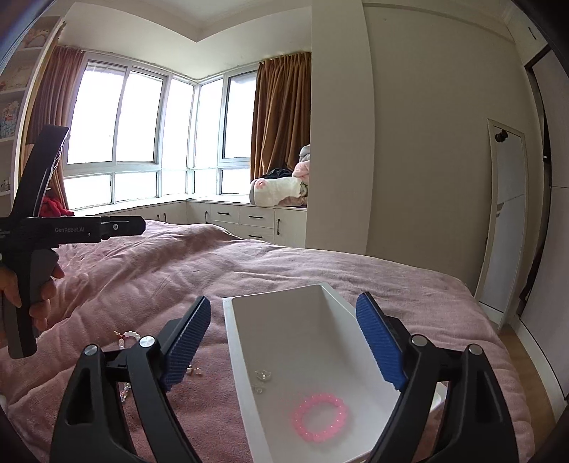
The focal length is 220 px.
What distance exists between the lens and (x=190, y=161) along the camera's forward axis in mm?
2766

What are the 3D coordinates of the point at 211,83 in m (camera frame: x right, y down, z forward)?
(-1.031, -2.176, 2.405)

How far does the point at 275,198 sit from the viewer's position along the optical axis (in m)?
1.690

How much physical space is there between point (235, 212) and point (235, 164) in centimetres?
88.3

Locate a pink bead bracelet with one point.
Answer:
(320, 417)

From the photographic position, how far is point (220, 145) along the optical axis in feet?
8.180

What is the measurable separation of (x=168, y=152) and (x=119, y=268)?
252.7 cm

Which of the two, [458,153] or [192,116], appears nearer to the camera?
[458,153]

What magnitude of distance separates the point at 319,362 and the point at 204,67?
3.147 m

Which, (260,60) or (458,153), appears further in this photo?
(260,60)

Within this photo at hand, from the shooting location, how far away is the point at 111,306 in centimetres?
34.6

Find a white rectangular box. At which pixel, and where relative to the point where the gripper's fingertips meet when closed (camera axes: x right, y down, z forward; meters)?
(242, 356), offset (-0.047, 0.091, 0.077)

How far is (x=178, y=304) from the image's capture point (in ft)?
1.414

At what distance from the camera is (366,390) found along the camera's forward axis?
23.0 cm

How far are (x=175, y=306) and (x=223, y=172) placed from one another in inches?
97.06

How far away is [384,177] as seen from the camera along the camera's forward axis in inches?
43.90

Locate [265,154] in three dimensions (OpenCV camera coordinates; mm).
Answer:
(-188, -830, 2074)

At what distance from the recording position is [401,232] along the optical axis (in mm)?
1149
